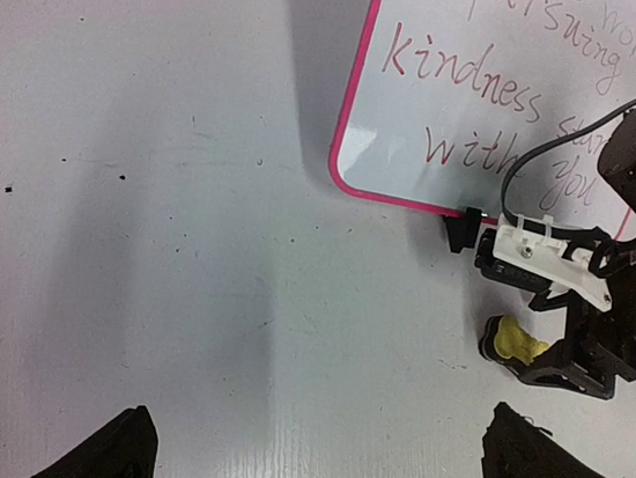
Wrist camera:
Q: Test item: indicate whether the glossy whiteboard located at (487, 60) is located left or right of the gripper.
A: Right.
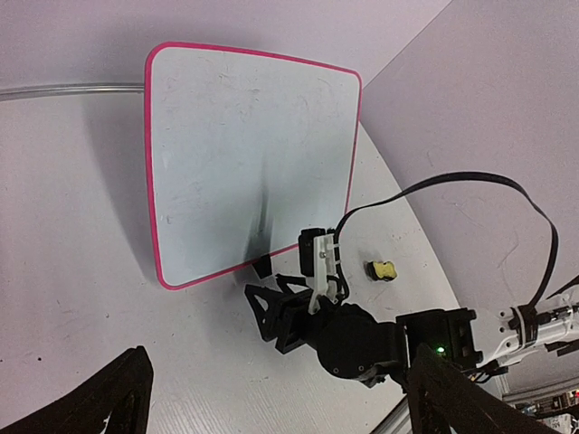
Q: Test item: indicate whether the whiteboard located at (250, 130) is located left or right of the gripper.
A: Left.
